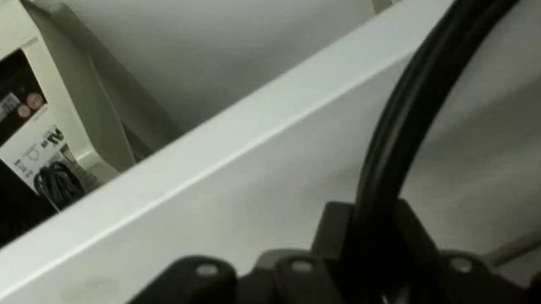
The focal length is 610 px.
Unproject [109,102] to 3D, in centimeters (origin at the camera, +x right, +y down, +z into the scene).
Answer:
(-12.4, -3.8, 47.2)

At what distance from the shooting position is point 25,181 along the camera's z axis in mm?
402

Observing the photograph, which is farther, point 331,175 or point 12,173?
point 12,173

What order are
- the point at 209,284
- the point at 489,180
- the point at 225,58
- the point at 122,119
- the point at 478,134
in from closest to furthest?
the point at 209,284 → the point at 478,134 → the point at 489,180 → the point at 122,119 → the point at 225,58

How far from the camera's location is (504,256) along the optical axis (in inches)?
12.58

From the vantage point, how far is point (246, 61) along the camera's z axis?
0.582m

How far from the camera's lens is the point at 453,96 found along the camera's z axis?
20.4 cm

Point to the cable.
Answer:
(438, 83)

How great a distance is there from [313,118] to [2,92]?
286 mm

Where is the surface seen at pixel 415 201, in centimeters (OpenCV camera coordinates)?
(5.8, 2.0, 24.7)

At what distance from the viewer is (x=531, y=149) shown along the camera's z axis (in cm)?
24.7

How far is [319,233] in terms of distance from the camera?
0.151 metres

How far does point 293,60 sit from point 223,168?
0.432m

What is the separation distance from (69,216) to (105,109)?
26.5cm

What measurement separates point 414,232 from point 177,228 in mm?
81

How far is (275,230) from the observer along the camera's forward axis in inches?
8.44

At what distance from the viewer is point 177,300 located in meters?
0.110
